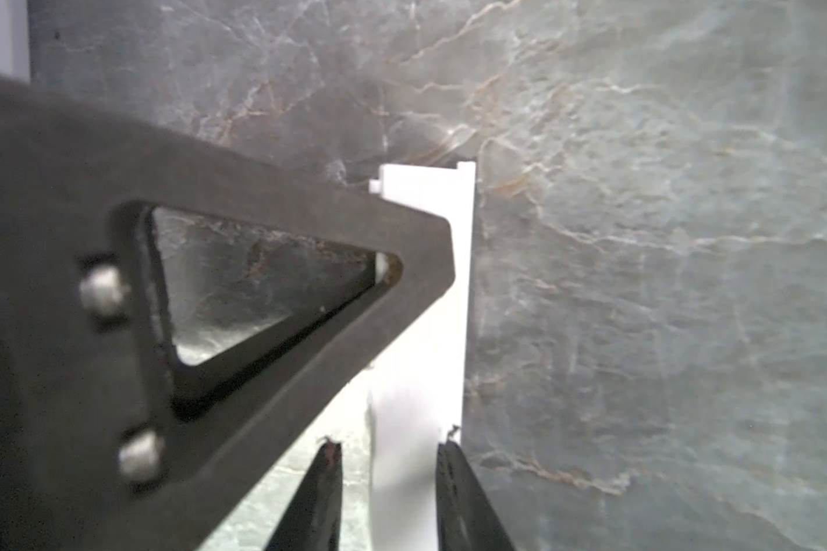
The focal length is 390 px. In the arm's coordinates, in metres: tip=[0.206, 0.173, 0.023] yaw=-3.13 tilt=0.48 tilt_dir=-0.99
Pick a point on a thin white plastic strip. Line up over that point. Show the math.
Thin white plastic strip: at (421, 389)
Spot straight below the gripper: (386, 468)
Error right in the picture ≈ 0.008 m
Error up in the picture ≈ 0.019 m
Picture right, in the arm's axes = (cos(yaw), sin(yaw)) = (cos(-3.13), sin(-3.13)) = (-1.000, -0.012)
Picture up, in the arm's axes = (-sin(yaw), cos(yaw)) = (0.012, -1.000)
Move = error right × picture right + error up × picture up = 0.008 × (-1.000, -0.012) + 0.019 × (0.012, -1.000) = (-0.008, -0.019) m
Target = tip + move = (0.206, 0.173) + (-0.008, -0.019) = (0.198, 0.154) m
Distance to move = √((-0.008)² + (-0.019)²) = 0.021 m
Already lined up (within 0.02 m)? 0.021 ≥ 0.02, so no
